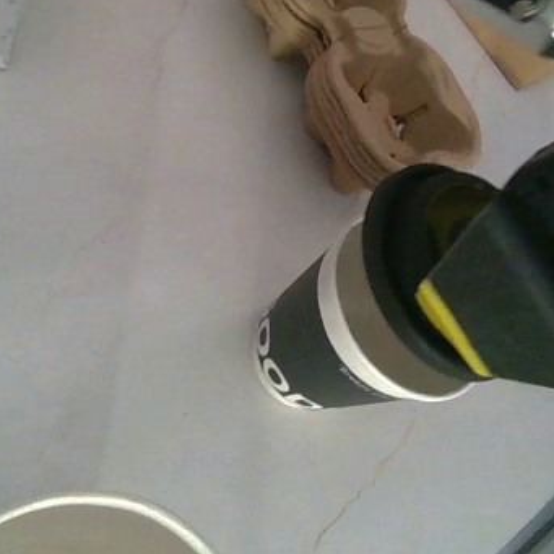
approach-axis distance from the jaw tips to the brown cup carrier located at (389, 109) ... 14.1in
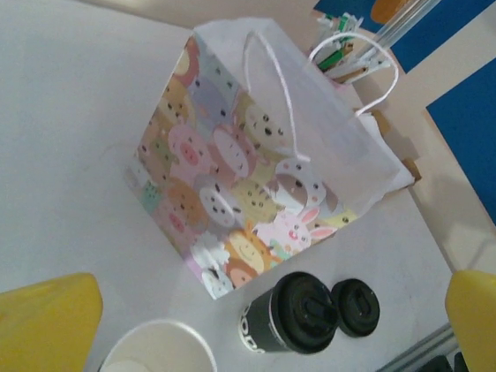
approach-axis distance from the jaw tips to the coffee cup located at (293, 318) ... 7.4in
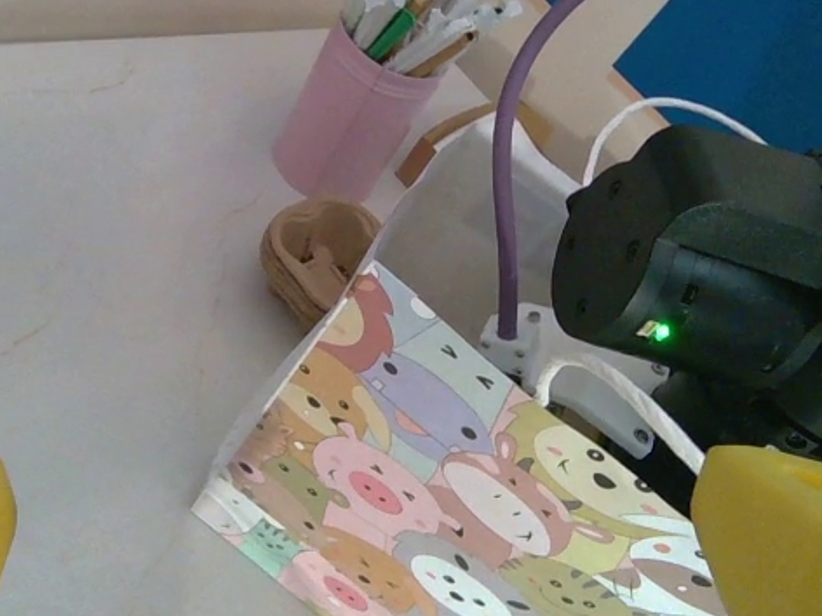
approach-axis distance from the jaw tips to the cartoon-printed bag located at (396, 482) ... 5.7in
